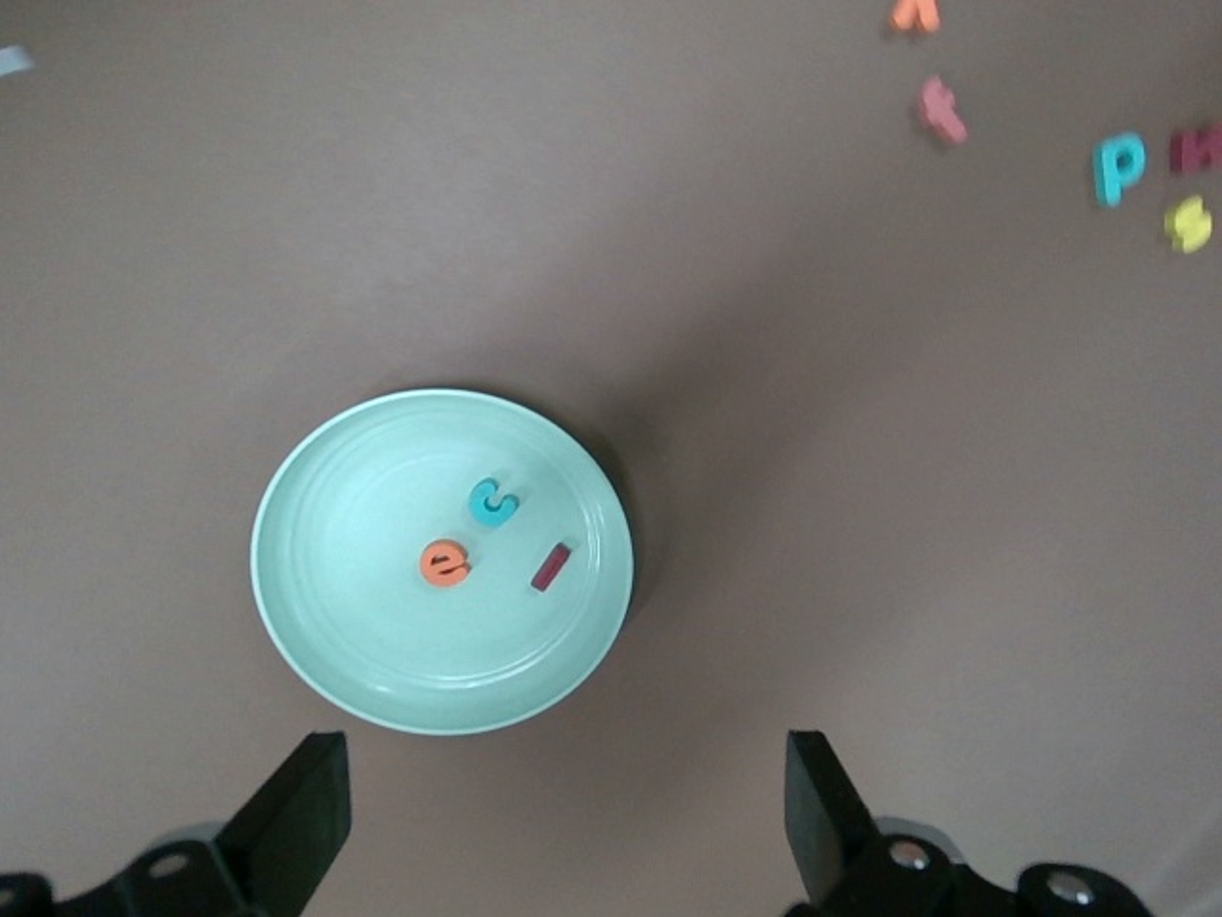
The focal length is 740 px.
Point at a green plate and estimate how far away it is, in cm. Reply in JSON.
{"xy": [413, 654], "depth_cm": 41.8}
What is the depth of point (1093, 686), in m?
0.49
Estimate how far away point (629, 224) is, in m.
0.38
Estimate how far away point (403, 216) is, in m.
0.36
